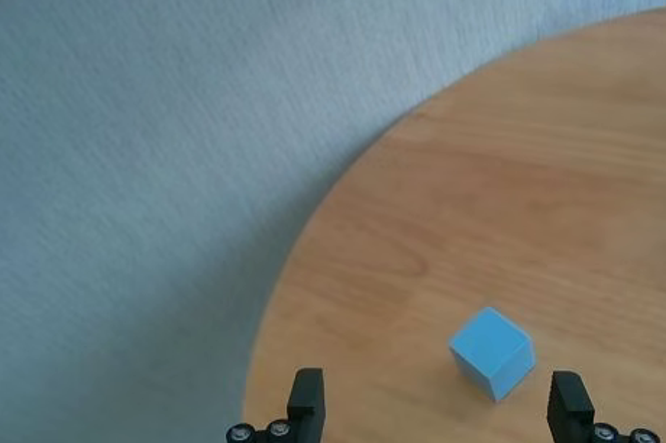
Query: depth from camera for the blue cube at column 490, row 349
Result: about 0.29 m
